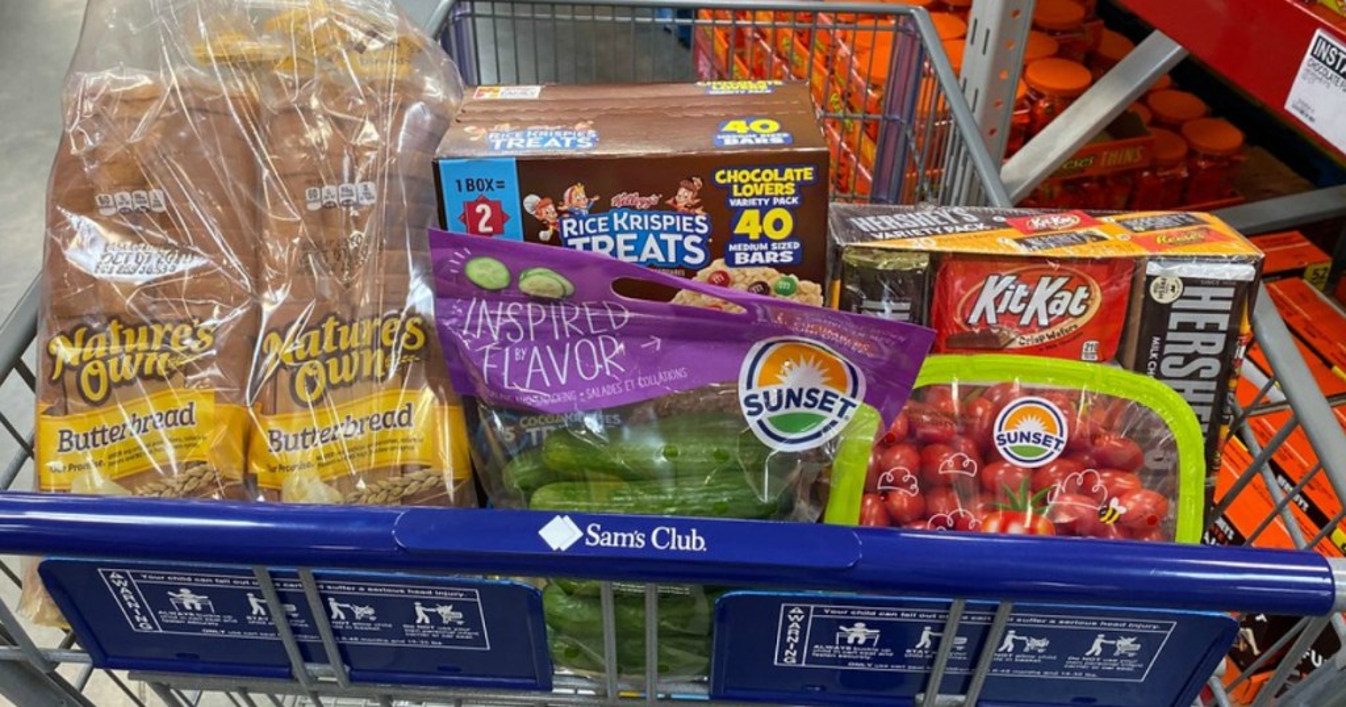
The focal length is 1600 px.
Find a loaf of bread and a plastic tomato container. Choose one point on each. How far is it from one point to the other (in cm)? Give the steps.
Loaf of bread: pixel (150, 292), depth ≈ 95.6 cm
Plastic tomato container: pixel (1039, 454), depth ≈ 91.0 cm
Difference in the image plane ≈ 53.0 cm
Depth difference = 95.6 - 91.0 = 4.6 cm
Straight-line distance = sqrt(difference in the image plane^2 + depth difference^2) = sqrt(53.0^2 + 4.6^2) = 53.2 cm
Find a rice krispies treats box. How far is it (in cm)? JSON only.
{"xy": [651, 178], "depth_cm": 90.6}
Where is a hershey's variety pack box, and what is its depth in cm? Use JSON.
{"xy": [1064, 289], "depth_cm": 95.8}
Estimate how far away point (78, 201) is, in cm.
97.7
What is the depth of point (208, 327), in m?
0.951
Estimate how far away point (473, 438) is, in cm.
94.8
